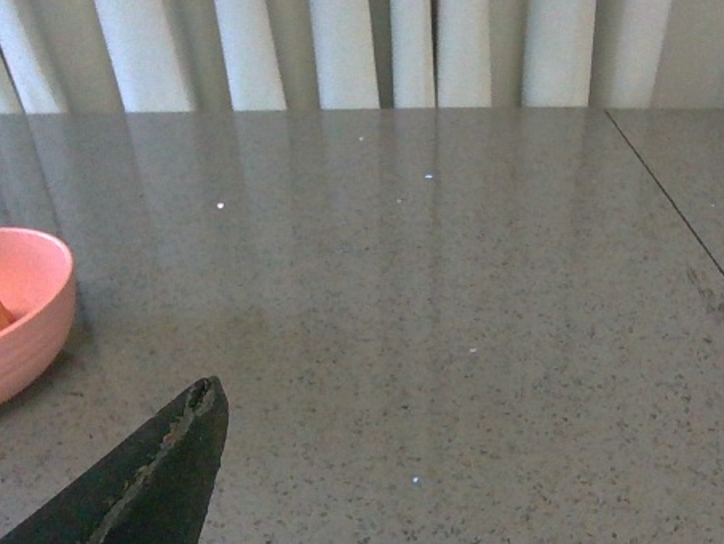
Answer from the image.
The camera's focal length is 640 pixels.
viewer distance to point <135, 298> (cm): 41
point <11, 68> range from camera (cm): 71
point <320, 335> z distance from camera (cm): 37
point <509, 504> z-depth (cm): 26
